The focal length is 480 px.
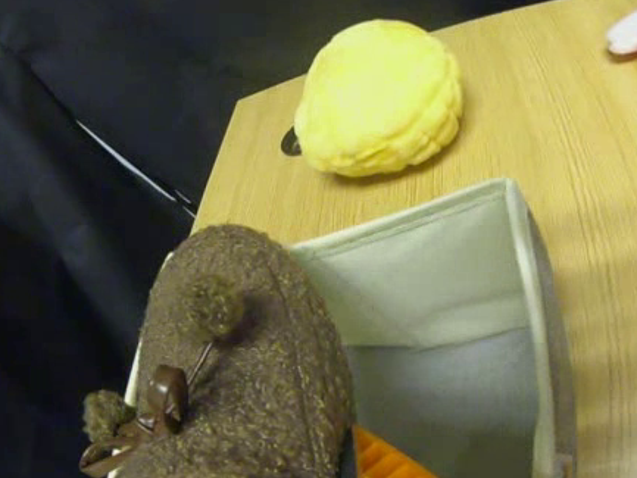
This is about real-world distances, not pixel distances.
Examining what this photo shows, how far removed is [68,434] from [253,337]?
75.8 centimetres

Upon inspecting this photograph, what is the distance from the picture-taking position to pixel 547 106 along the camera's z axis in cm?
40.2

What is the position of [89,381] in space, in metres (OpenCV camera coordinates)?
(-0.409, 0.292, 0.757)

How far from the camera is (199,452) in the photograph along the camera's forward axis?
0.351 feet

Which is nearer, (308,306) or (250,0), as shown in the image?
(308,306)

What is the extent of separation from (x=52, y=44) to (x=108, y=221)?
0.394 m

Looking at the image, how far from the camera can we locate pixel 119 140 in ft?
2.917

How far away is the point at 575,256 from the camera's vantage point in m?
0.316

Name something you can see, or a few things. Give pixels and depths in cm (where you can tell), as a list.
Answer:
- open white fabric storage box (540,333)
- brown woolly shoe (240,375): 13.0 cm

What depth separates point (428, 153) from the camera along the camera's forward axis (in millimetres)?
404

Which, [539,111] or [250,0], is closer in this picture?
[539,111]

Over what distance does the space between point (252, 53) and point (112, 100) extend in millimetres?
301

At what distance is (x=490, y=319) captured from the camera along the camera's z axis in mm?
260

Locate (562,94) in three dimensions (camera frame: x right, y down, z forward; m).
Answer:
(0.232, -0.157, 0.399)

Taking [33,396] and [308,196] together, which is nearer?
[308,196]

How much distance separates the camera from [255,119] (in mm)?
689

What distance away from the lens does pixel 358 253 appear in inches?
8.45

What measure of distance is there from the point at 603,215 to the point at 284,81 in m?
0.571
